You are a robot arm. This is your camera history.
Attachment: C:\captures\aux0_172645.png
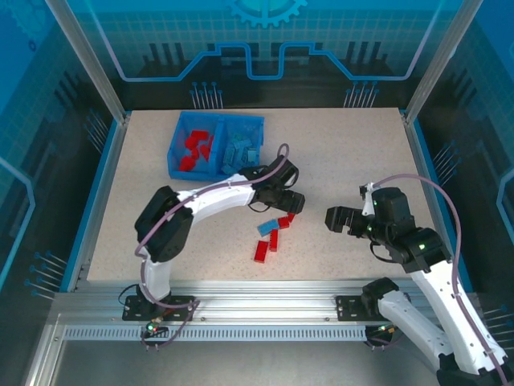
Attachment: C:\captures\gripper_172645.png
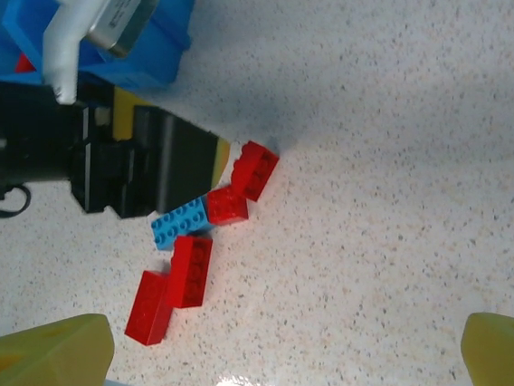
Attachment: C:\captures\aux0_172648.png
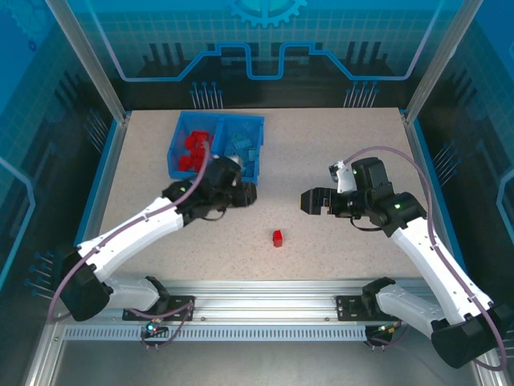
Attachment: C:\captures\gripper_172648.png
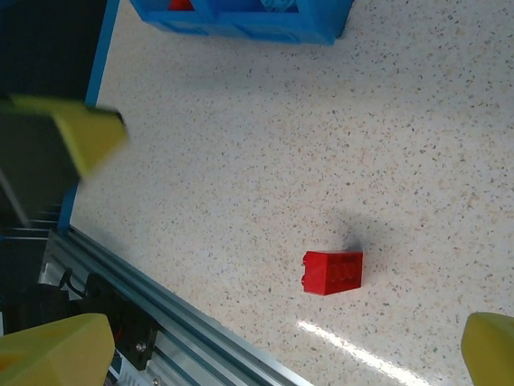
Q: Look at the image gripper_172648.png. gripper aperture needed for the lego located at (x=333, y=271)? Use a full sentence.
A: A grasp on the lego located at (x=333, y=271) requires a jaw opening of about 3.3 centimetres.
